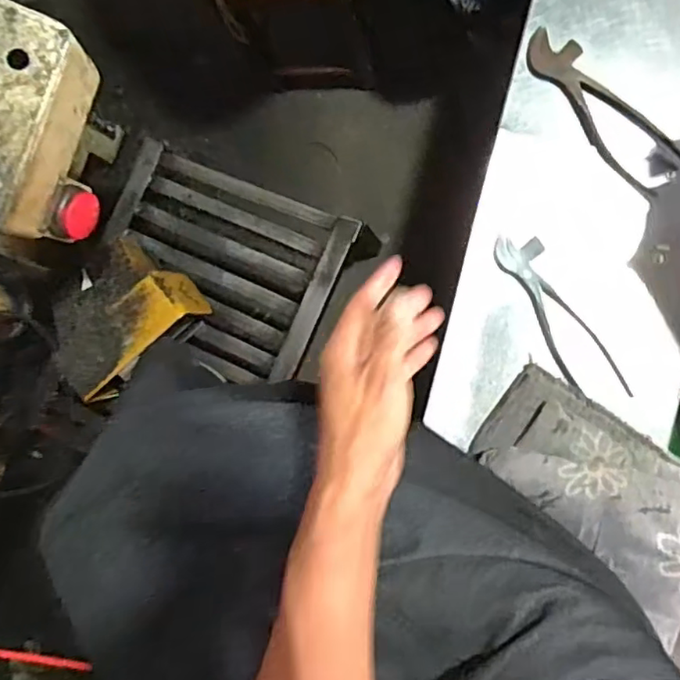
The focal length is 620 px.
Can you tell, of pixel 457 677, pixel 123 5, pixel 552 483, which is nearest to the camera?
pixel 457 677

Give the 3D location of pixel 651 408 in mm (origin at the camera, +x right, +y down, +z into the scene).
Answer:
(285, 61, 570)

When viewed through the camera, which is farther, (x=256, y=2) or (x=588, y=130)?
(x=256, y=2)

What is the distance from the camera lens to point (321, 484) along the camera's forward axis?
39.7 cm

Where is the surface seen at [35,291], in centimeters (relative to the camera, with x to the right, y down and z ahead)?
(-53.2, -8.6, 109.3)

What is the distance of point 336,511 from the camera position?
38.9 cm

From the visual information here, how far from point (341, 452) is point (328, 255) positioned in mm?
744

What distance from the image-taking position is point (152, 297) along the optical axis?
101.5 centimetres

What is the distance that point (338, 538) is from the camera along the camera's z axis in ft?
1.279

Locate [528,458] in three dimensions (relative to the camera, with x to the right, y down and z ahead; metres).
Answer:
(0.160, 0.099, 0.533)

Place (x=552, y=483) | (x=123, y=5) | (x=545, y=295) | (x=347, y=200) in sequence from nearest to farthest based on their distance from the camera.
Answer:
(x=552, y=483) < (x=545, y=295) < (x=347, y=200) < (x=123, y=5)

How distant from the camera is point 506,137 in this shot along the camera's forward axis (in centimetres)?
59.8

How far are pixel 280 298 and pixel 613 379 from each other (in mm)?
695

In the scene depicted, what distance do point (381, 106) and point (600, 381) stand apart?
0.912 m

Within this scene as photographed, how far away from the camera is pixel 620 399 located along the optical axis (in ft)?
1.881

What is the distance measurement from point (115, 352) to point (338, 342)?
708 mm

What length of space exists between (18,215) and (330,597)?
53.8 centimetres

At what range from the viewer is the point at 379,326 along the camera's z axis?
42.5 cm

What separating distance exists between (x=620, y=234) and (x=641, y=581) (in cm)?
30.5

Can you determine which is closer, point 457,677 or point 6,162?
point 457,677

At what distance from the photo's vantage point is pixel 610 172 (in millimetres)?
586

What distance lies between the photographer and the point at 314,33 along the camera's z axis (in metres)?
1.267

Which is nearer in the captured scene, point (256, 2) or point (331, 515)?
point (331, 515)
